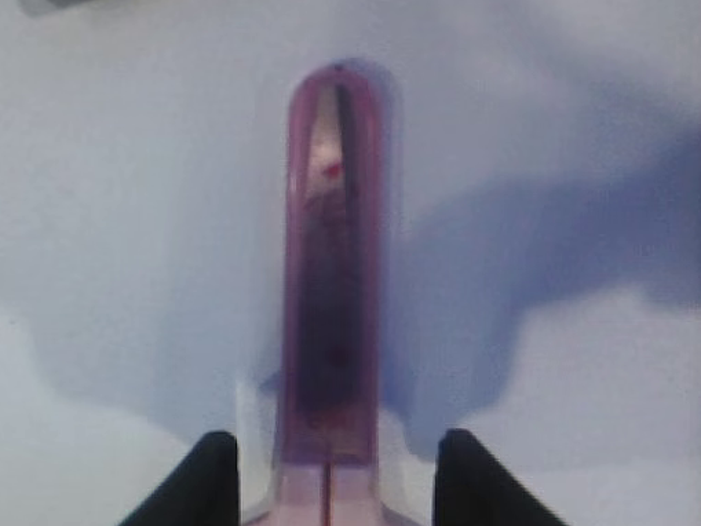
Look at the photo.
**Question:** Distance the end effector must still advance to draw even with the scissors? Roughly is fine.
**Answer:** 11 mm.

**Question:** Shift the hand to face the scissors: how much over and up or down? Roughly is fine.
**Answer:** Left by 2 mm, down by 18 mm.

